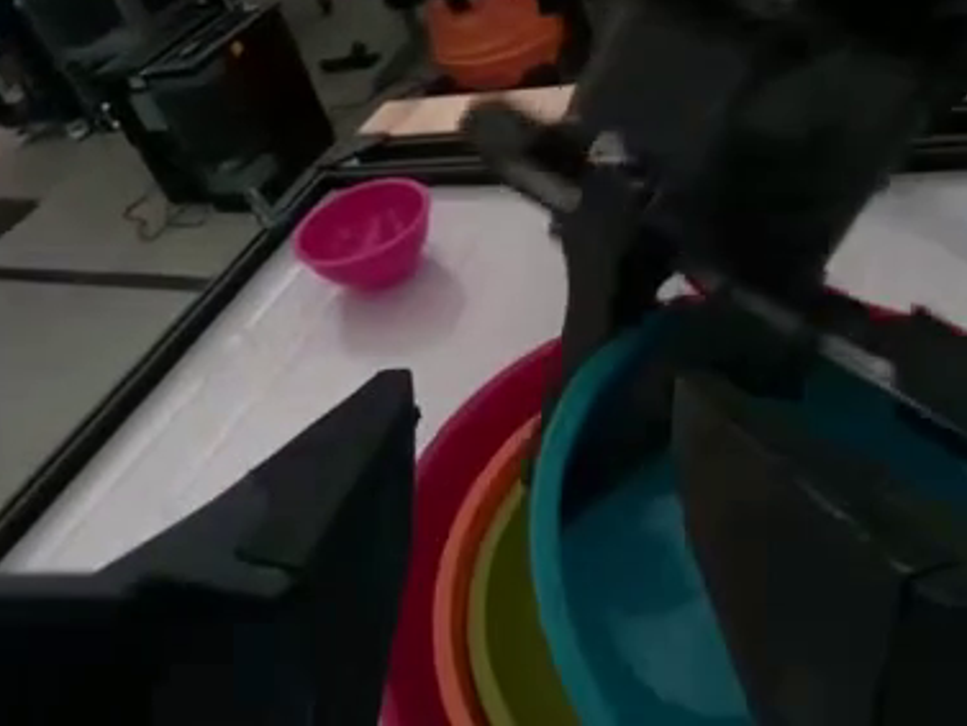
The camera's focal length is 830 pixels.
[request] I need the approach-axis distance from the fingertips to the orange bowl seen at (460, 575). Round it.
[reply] 0.17 metres
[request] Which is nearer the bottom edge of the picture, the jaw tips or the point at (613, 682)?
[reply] The point at (613, 682)
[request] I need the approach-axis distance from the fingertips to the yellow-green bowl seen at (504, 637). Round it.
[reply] 0.15 metres
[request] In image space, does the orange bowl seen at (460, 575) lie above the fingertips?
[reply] No
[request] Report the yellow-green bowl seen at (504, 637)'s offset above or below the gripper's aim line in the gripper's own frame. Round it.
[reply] 0.18 metres down
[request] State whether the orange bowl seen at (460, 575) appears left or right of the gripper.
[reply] Left
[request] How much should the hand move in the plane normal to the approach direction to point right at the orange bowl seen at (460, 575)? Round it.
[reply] 0.02 metres left and 0.17 metres down
